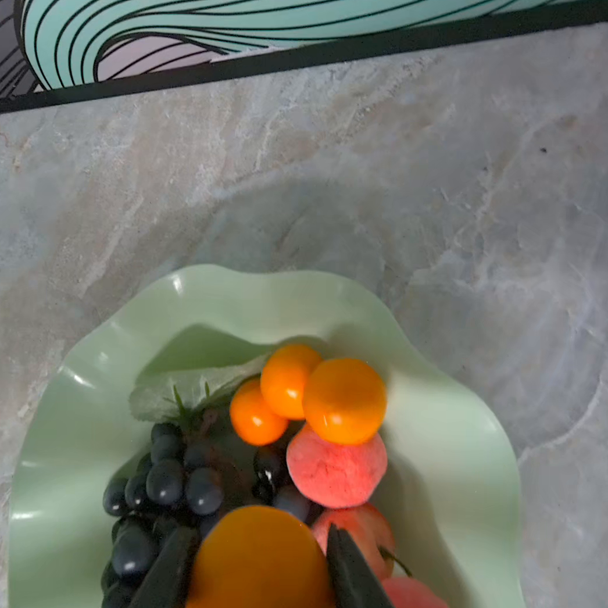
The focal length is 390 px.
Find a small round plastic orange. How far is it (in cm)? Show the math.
Pixel: (286, 371)
Endpoints: (277, 413), (298, 344)
Apparent size = √((298 - 277)² + (413 - 344)²) = 72 px
Real size ≈ 3.1 cm
Depth = focal length · real size / apparent size = 390 · 3.1 / 72 = 16.8 cm
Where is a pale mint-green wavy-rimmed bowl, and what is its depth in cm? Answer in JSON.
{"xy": [213, 315], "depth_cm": 18.5}
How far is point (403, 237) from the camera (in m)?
0.220
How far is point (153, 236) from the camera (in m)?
0.263
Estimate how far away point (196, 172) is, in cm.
26.0
